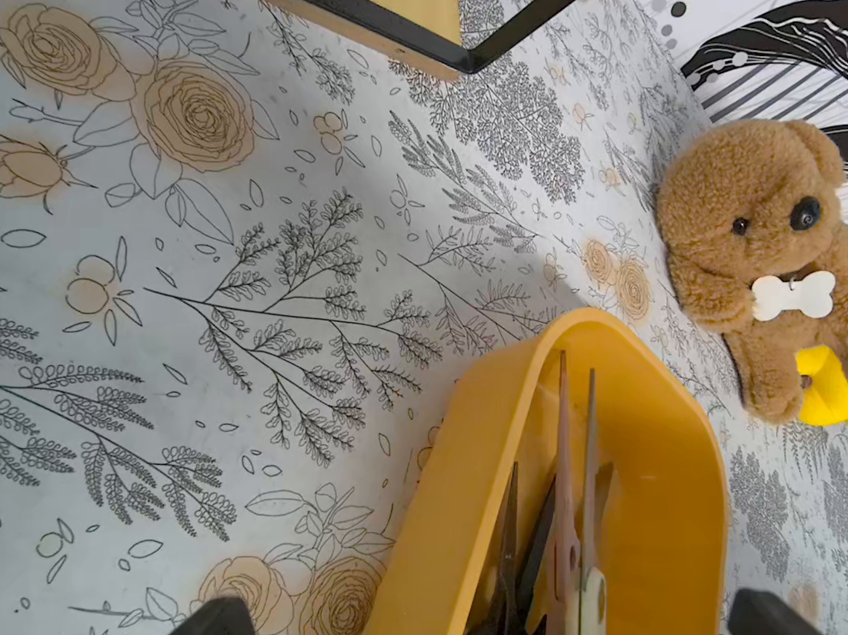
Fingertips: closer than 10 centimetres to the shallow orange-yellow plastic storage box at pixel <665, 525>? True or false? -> False.
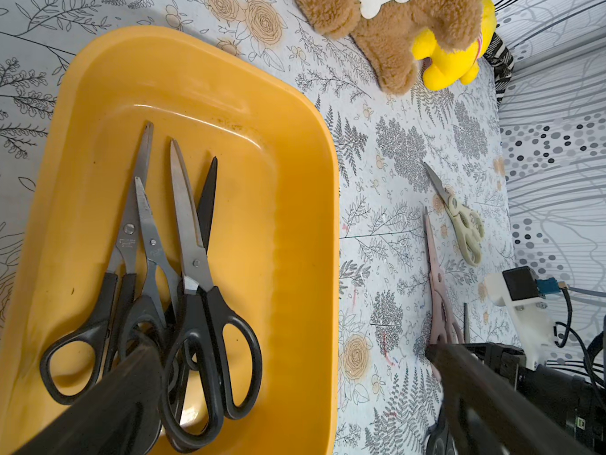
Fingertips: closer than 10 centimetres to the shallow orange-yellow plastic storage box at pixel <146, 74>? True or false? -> False.
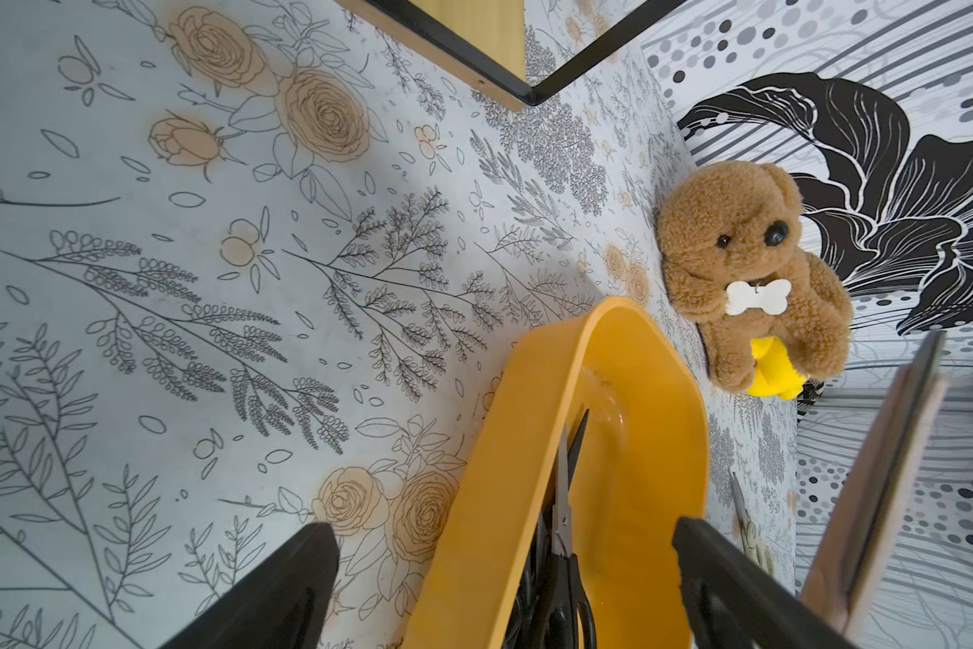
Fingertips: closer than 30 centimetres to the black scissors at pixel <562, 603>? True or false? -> True.
